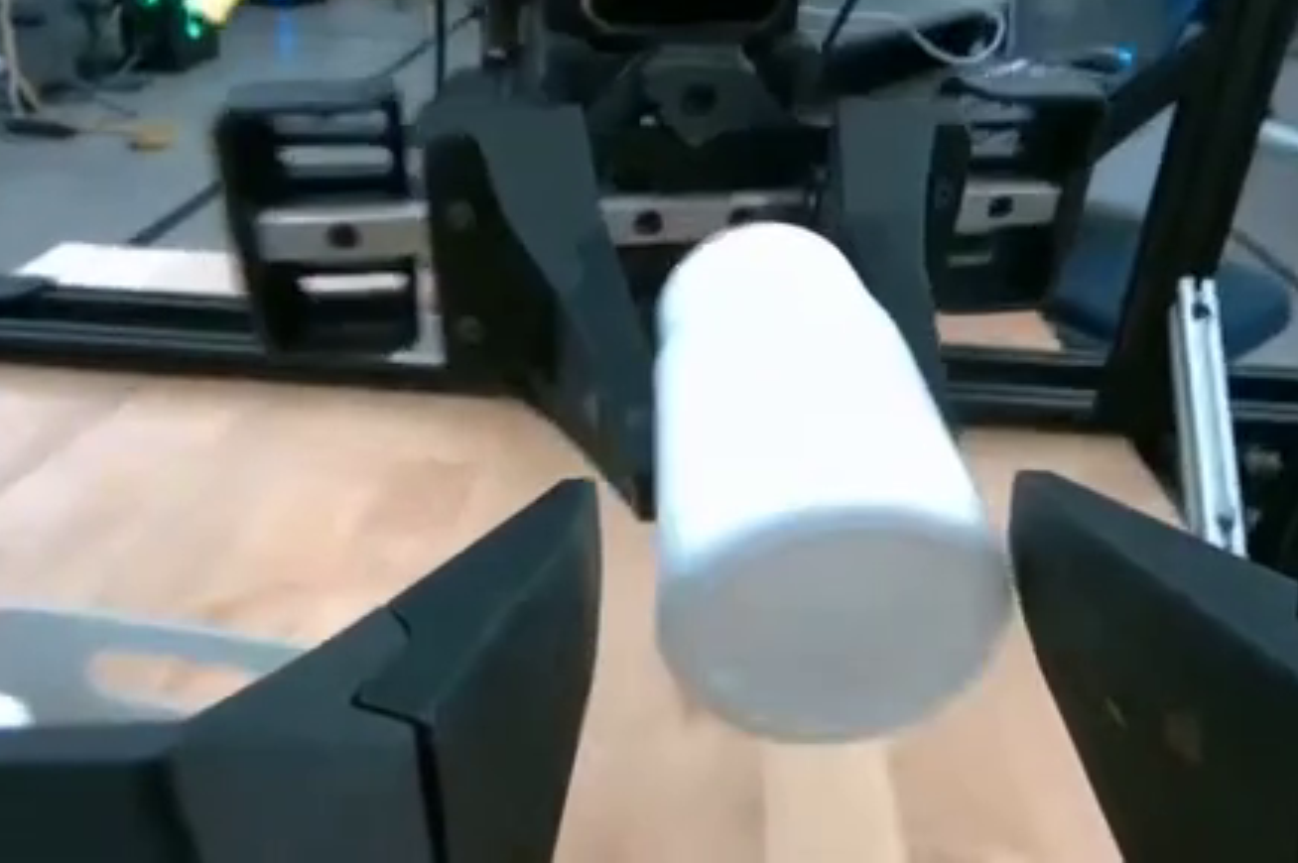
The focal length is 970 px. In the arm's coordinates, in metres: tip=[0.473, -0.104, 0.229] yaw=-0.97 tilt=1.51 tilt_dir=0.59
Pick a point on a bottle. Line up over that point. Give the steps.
Bottle: at (832, 560)
Spot straight below the gripper: (799, 506)
Offset right in the image ≈ 0.003 m
Offset up in the image ≈ -0.006 m
Image right, in the arm's axes = (cos(yaw), sin(yaw)) = (cos(-0.97), sin(-0.97)) = (0.565, -0.825)
Image up, in the arm's axes = (-sin(yaw), cos(yaw)) = (0.825, 0.565)
Move = offset right × image right + offset up × image up = 0.003 × (0.565, -0.825) + (-0.006) × (0.825, 0.565) = (-0.003, -0.006) m
Goal = tip + move = (0.473, -0.104) + (-0.003, -0.006) = (0.470, -0.110) m
Length of the move = √((-0.003)² + (-0.006)²) = 0.007 m
Lined up already (within 0.02 m)? 0.007 < 0.02, so yes
